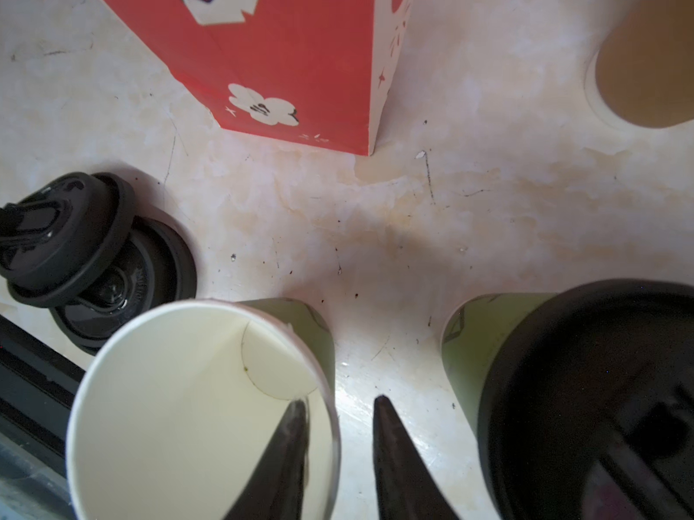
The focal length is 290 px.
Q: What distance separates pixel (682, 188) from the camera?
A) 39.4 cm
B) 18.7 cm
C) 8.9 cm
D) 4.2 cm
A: B
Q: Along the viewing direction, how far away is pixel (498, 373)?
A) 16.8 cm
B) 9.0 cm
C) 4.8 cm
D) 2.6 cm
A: B
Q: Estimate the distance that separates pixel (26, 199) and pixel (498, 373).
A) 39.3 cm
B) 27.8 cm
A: B
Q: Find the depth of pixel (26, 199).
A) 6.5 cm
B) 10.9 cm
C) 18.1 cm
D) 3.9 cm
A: C
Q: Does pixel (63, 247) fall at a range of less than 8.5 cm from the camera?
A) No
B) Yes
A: A
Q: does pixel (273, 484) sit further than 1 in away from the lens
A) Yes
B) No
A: A
